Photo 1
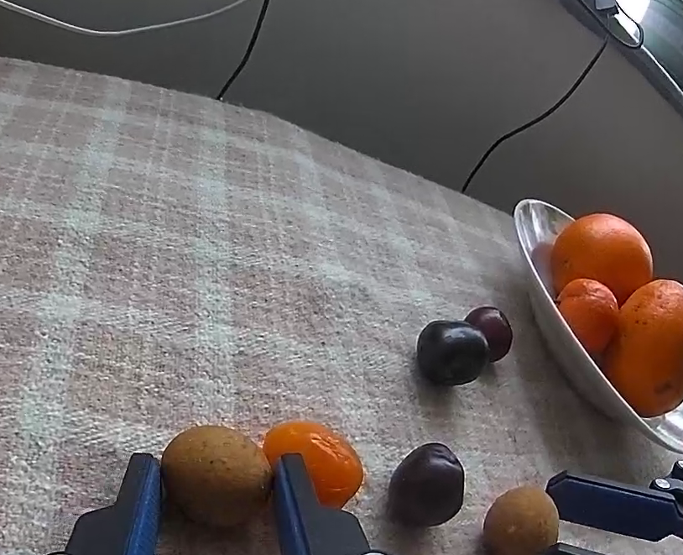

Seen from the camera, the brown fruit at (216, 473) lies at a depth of 10.7 cm.
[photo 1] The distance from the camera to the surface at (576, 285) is 25.3 cm.
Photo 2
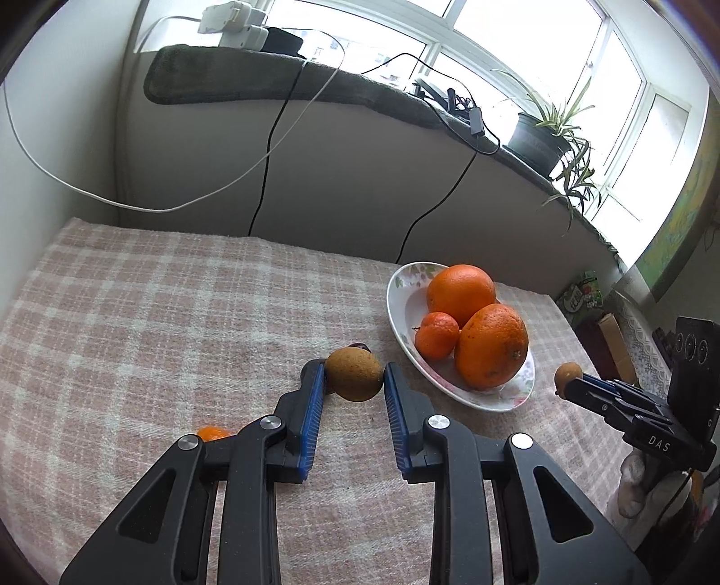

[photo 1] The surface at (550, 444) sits 21.4 cm from the camera.
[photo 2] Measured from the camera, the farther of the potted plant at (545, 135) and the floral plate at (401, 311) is the potted plant.
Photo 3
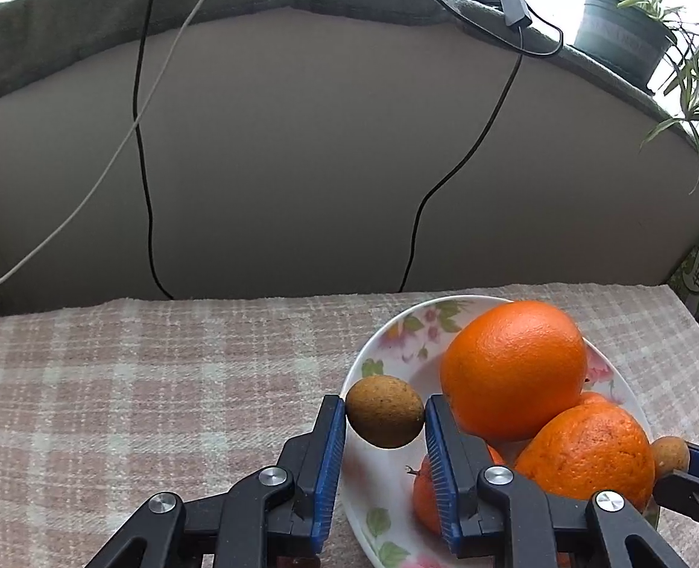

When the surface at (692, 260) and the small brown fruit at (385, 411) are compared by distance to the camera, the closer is the small brown fruit at (385, 411).
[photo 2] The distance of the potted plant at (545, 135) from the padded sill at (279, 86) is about 52.5 cm.
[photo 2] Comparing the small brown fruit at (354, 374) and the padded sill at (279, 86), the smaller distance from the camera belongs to the small brown fruit.
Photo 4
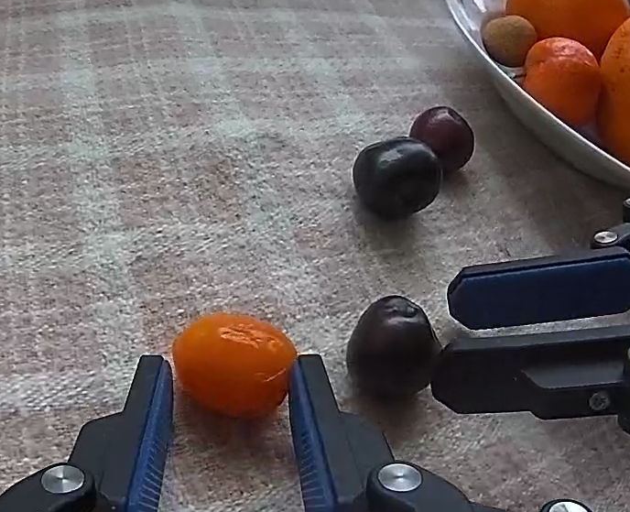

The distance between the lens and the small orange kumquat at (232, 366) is 11.9 cm.
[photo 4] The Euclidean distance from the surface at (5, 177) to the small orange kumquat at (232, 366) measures 9.2 cm.
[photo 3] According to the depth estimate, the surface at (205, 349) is 18.5 cm from the camera.
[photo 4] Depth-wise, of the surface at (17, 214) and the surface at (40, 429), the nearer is the surface at (40, 429).
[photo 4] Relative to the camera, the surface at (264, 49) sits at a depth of 22.2 cm.
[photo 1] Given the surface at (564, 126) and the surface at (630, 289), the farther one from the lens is the surface at (564, 126).
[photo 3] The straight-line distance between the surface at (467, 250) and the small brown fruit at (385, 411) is 32.2 cm.
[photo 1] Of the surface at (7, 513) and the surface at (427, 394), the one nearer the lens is the surface at (7, 513).
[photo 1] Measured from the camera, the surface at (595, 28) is 40.9 cm away.
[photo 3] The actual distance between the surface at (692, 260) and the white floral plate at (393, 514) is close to 84.8 cm.
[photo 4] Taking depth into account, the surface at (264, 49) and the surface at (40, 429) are 17.3 cm apart.
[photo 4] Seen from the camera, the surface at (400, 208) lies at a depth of 17.2 cm.
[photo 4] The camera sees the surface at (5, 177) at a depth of 14.8 cm.
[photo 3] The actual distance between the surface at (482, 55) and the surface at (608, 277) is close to 46.2 cm.
